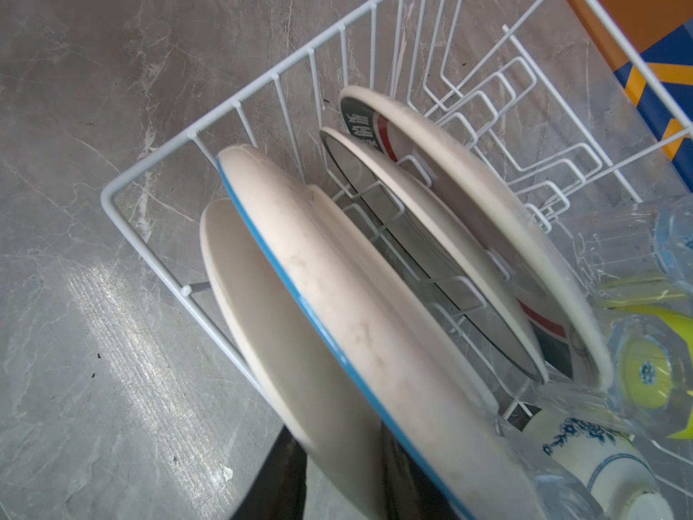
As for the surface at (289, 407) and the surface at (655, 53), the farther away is the surface at (655, 53).
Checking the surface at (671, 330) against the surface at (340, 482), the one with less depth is the surface at (340, 482).
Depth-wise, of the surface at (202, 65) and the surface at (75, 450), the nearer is the surface at (75, 450).
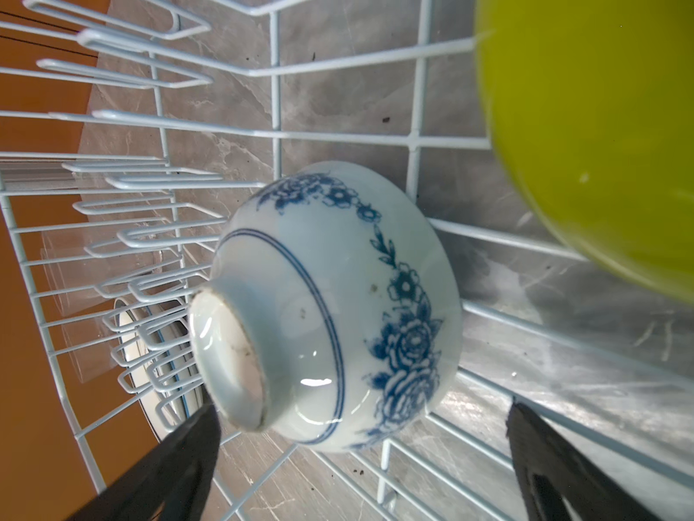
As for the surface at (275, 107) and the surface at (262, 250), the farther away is the surface at (275, 107).
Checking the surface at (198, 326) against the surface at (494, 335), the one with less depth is the surface at (198, 326).
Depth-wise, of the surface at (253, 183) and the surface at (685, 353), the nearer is the surface at (685, 353).
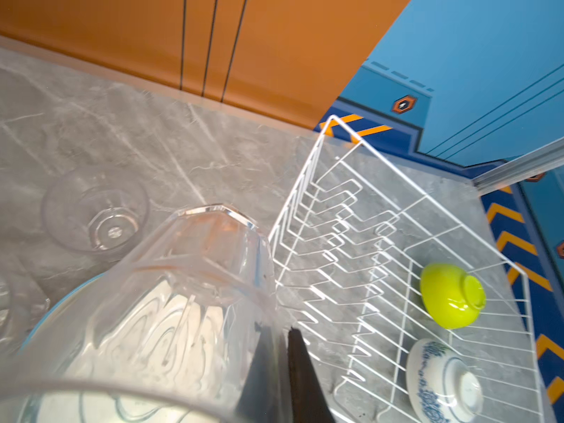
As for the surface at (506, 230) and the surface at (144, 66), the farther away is the surface at (506, 230).
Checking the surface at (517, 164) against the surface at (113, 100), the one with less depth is the surface at (113, 100).
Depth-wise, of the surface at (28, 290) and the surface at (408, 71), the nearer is the surface at (28, 290).
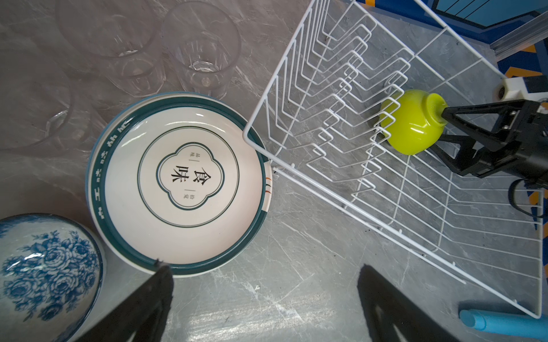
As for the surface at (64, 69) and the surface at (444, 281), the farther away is the surface at (444, 281).
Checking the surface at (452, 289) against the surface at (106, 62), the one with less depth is the surface at (106, 62).
